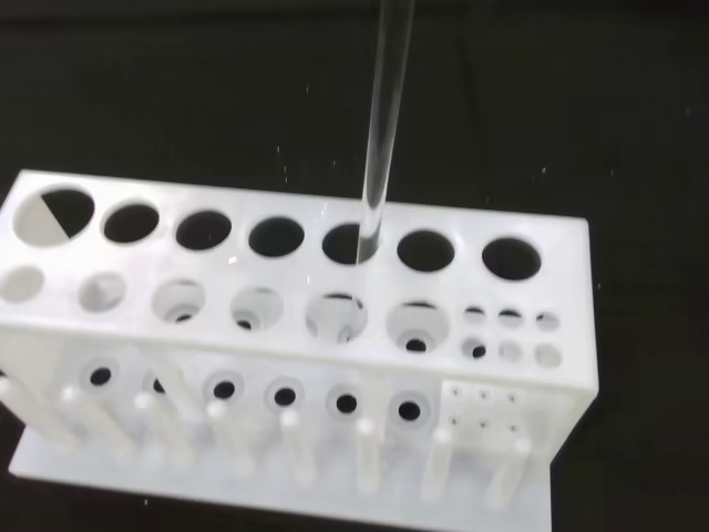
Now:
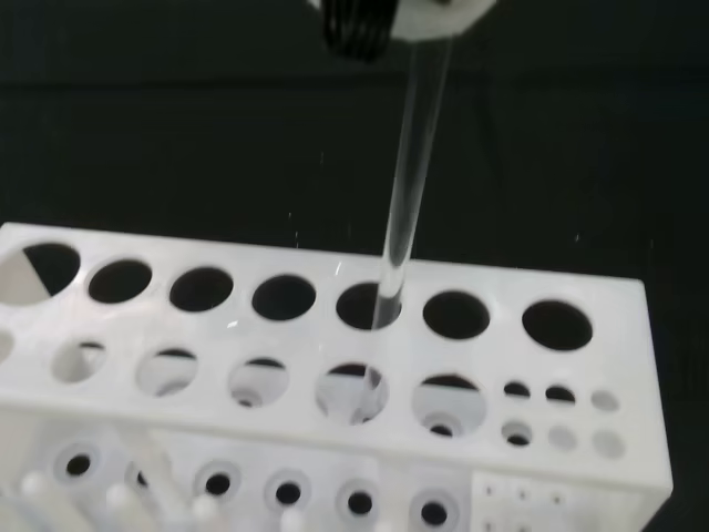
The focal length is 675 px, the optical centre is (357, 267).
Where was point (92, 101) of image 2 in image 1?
[81, 31]
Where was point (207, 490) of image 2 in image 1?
[215, 394]
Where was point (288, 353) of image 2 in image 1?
[282, 284]
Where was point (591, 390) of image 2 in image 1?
[536, 313]
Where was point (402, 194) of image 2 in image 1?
[376, 153]
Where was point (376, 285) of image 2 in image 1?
[357, 225]
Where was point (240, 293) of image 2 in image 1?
[238, 233]
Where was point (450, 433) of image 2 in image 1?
[422, 347]
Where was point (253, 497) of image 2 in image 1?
[254, 401]
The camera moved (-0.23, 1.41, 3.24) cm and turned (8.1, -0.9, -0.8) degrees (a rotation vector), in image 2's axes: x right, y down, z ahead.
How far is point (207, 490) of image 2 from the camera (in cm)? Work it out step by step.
Same point in image 1: (215, 394)
Lens distortion: small
Corrected for the turn = (215, 394) rotated by (-8.1, 0.9, 0.8) degrees = (218, 494)
Shift in x = 218 - 207 = 11 px
Pixels from centre = 218 - 357 = -139 px
Depth = (focal length × move right - pixels from centre × move ahead) / shift = (675 × (-0.23) - (-139) × 3.24) / 11 = (-155.25 - (-450.36)) / 11 = 295.11 / 11 = 26.8 cm
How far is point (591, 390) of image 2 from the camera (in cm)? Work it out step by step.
Same point in image 1: (536, 313)
Lens distortion: small
Corrected for the turn = (536, 313) rotated by (-8.1, 0.9, 0.8) degrees = (550, 414)
Shift in x = 550 - 591 = -41 px
Pixels from centre = 550 - 357 = 193 px
Depth = (focal length × move right - pixels from centre × move ahead) / shift = (675 × (-0.23) - 193 × 3.24) / (-41) = (-155.25 - 625.32) / (-41) = -780.57 / (-41) = 19.0 cm
